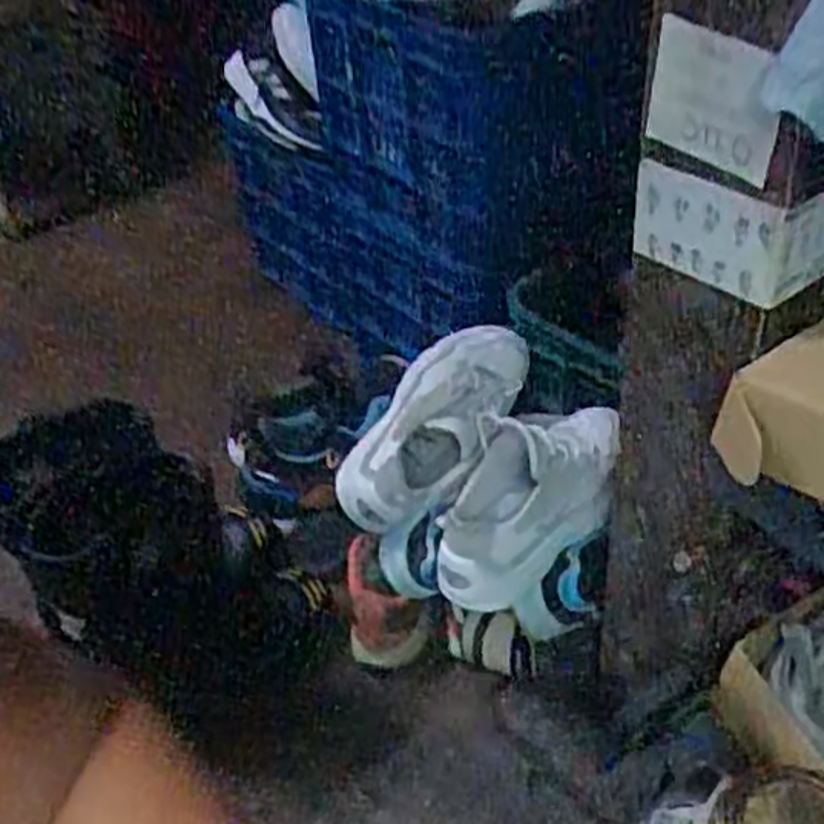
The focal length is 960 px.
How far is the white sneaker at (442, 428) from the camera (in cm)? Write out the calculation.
Opposite edges: (502, 326), (361, 529)
Real size across the view ≈ 27.5 cm
Apparent size = √((502 - 361)² + (529 - 326)²) = 247 px
Depth = focal length × real size / apparent size = 960 × 27.5 / 247 = 106.9 cm
